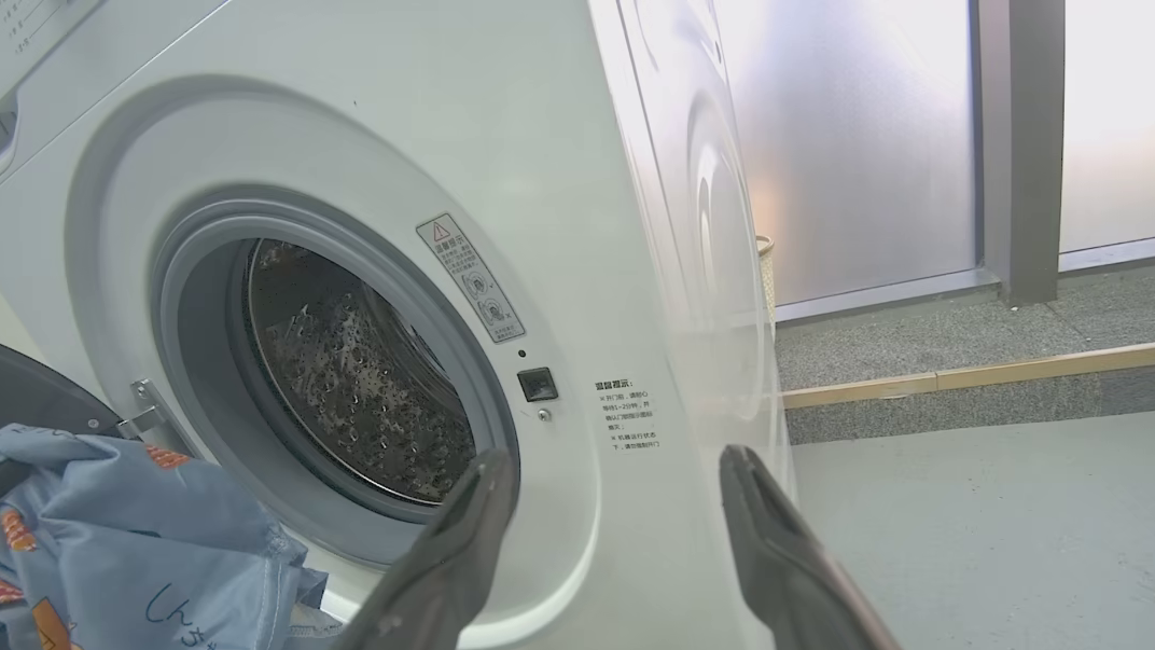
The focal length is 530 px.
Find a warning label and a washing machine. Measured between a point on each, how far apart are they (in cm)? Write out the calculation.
Warning label: at (439, 233), depth ~ 29.4 cm
Washing machine: at (357, 224), depth ~ 30.8 cm
Gap across the image ~ 5.4 cm
Depth gap = 30.8 - 29.4 = 1.4 cm
Straight-line distance = sqrt(gap across the image**2 + depth gap**2) = sqrt(5.4**2 + 1.4**2) = 5.6 cm
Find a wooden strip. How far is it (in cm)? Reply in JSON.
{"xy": [893, 386], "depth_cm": 81.4}
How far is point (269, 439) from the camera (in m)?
0.49
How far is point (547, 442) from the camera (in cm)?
34.0
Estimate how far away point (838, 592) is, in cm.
7.2
